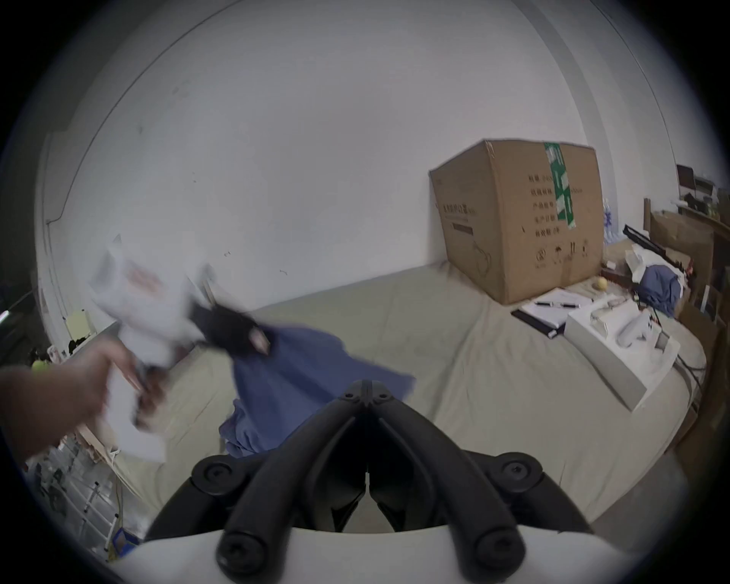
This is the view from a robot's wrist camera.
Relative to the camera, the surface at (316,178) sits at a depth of 101 centimetres.
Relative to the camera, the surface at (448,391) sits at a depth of 37 centimetres.
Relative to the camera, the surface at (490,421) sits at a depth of 28 centimetres.
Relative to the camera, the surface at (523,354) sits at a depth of 38 centimetres.
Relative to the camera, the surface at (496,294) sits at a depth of 62 centimetres.
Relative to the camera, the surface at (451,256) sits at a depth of 106 centimetres.
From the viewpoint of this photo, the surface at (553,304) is 47 centimetres away.
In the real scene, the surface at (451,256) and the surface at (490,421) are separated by 91 centimetres, point to point.
